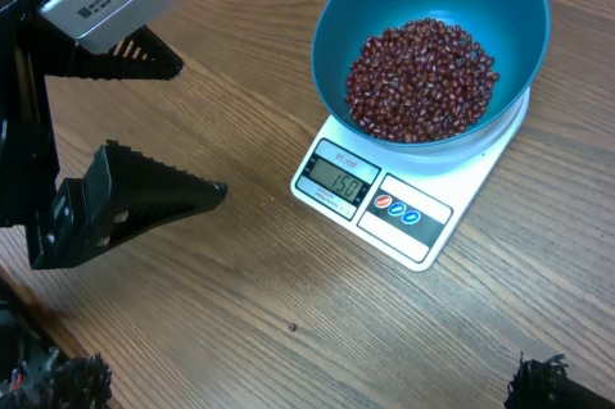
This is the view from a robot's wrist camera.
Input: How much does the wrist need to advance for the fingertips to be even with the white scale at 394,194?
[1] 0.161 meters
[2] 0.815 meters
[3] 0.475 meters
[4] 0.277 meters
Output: [4] 0.277 meters
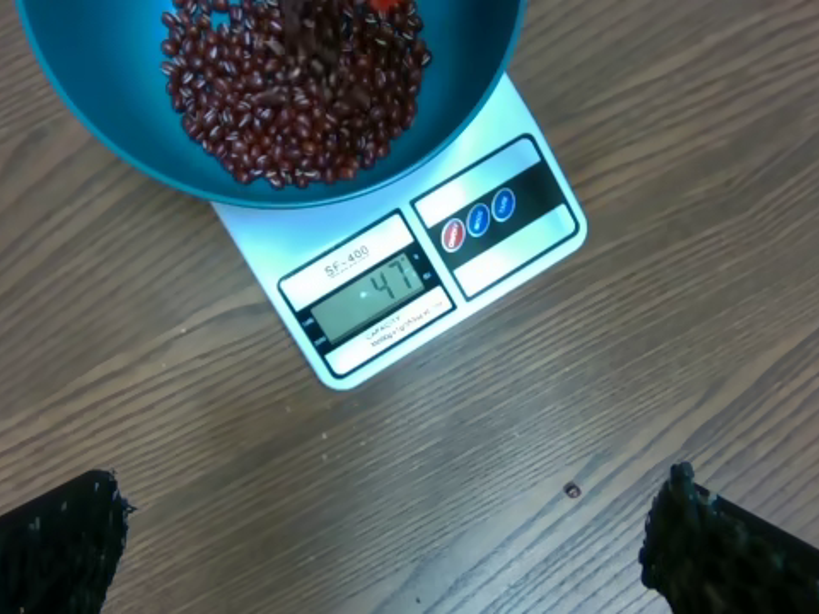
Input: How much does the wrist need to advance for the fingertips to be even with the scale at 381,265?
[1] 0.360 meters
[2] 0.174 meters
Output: [2] 0.174 meters
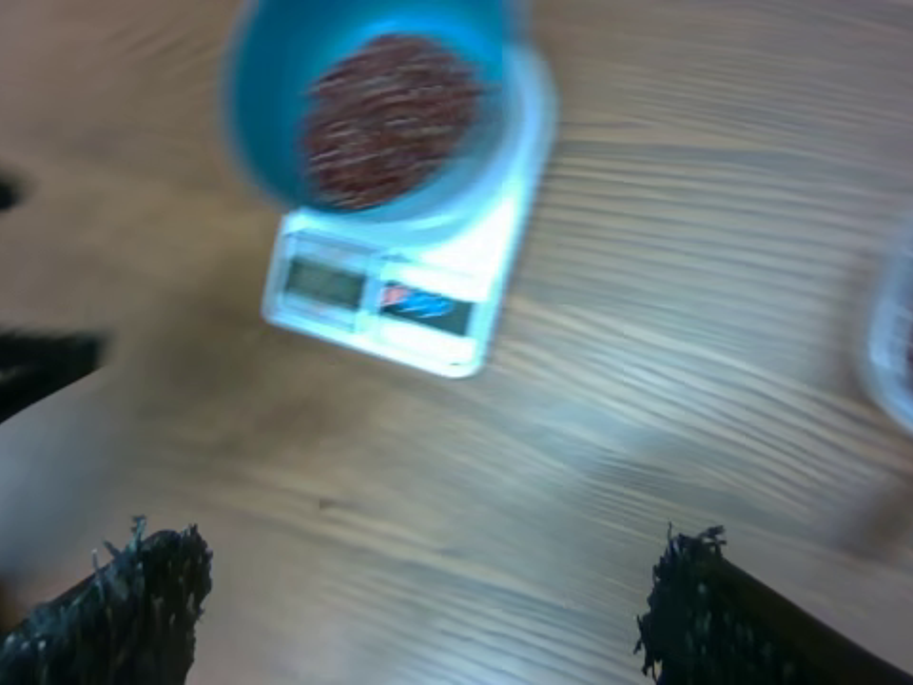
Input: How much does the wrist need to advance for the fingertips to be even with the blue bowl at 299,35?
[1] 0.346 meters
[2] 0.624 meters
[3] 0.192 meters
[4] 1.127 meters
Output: [1] 0.346 meters
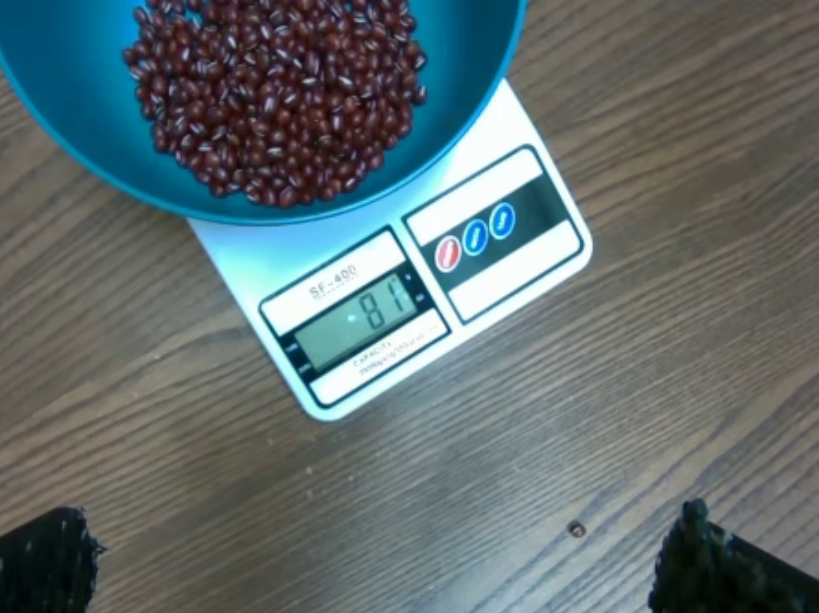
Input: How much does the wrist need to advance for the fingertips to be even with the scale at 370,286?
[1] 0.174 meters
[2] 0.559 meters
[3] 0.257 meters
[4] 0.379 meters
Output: [1] 0.174 meters
